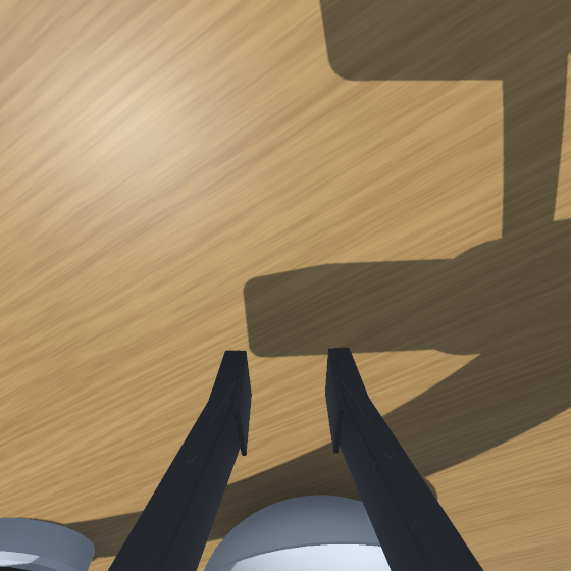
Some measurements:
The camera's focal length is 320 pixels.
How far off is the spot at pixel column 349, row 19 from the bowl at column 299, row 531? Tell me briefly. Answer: roughly 20.4 centimetres
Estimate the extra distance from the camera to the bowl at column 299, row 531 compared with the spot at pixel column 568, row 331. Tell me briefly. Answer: Approximately 2.3 centimetres.
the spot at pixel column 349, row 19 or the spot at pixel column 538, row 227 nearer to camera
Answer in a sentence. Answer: The spot at pixel column 349, row 19 is nearer.
